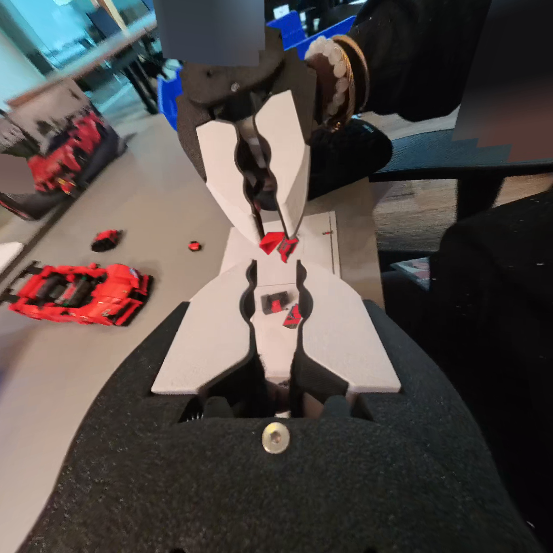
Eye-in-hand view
Question: If you measured from the camera, would the spot at [467, 181] or the instruction booklet near [281, 338] be closer?
Answer: the instruction booklet near [281, 338]

Question: What's the distance to the spot at [450, 210] from the camera position?
Answer: ~1050mm

Question: From this vantage point, how far off is the spot at [19, 417]?
Answer: ~221mm

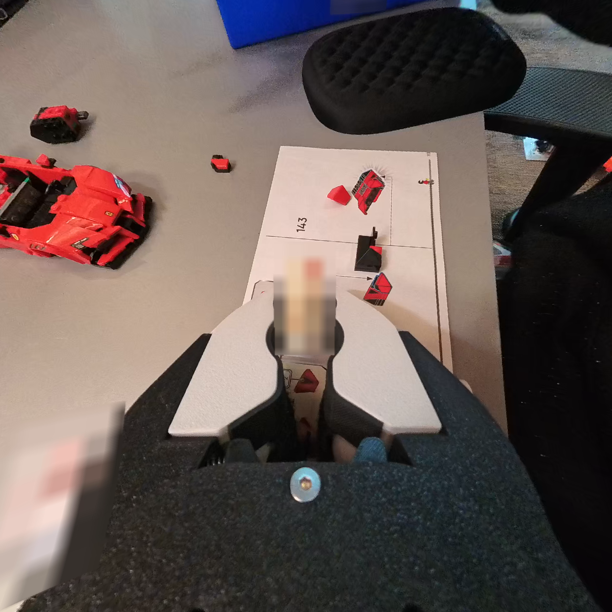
Question: If you measured from the camera, would the grey table near [172, 82] or the instruction booklet near [351, 231] be closer?
Answer: the instruction booklet

Question: What's the distance to the spot at [482, 399] from the camera position?
Answer: ~138mm

Question: From this vantage point, how far off is the red car near [66, 212]?
Answer: ~169mm

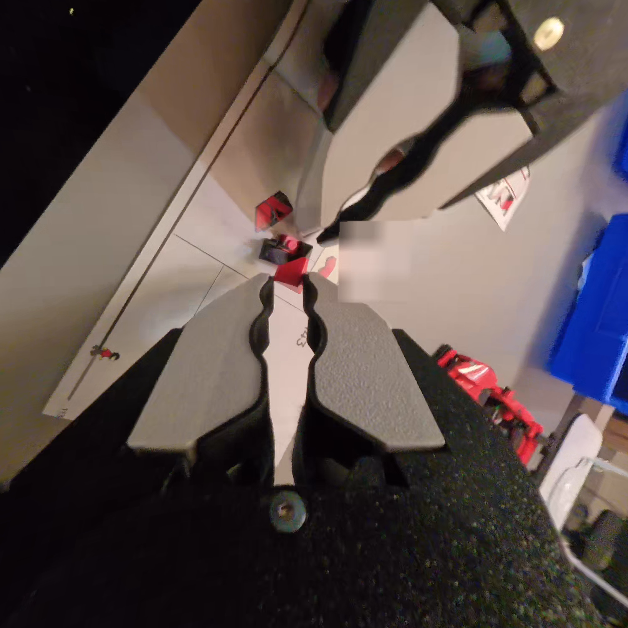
Question: If you measured from the camera, would the small red sloped plastic brick near [289, 273] or the spot at [554, 253] be closer?
Answer: the small red sloped plastic brick near [289, 273]

Question: What's the distance to the spot at [544, 453] from the camera position?
Answer: ~321mm

Question: From this vantage point, how far off is the spot at [119, 414]?
Answer: ~67mm

